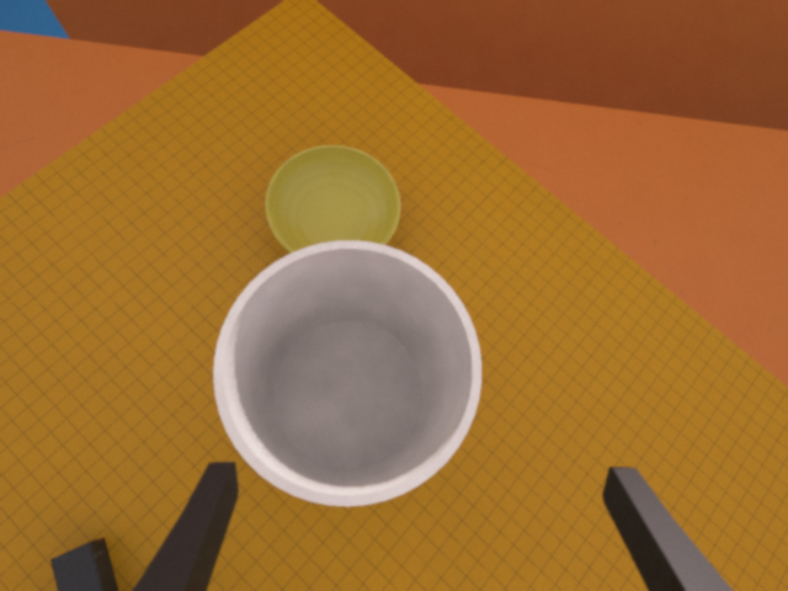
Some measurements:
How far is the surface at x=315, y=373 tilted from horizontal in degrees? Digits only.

0

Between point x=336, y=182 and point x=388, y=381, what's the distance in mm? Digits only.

144

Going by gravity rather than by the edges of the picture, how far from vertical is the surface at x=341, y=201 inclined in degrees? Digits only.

90

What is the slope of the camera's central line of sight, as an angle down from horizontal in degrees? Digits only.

71

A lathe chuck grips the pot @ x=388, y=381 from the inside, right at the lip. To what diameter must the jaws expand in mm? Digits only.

109

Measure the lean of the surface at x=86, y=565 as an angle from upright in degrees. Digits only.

89

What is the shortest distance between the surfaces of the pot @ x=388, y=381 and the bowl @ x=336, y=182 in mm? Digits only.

23

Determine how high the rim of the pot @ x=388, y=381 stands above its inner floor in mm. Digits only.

95

